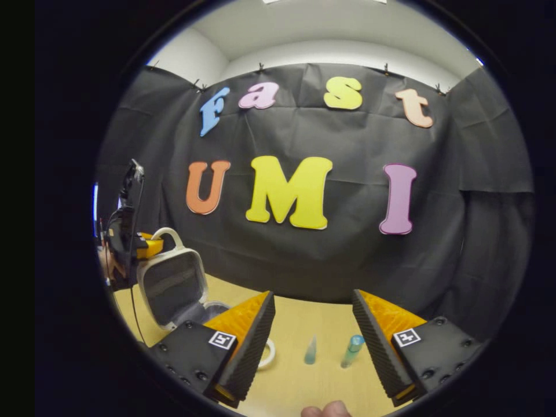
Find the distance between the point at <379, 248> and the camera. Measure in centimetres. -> Its depth is about 71.5 cm.
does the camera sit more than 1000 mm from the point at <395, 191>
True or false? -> false
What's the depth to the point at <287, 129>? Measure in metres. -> Roughly 0.844 m from the viewpoint.
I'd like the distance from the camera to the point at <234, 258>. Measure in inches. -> 36.6 in from the camera.
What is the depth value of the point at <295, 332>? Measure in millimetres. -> The depth is 535 mm.
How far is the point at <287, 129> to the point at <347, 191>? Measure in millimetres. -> approx 442 mm
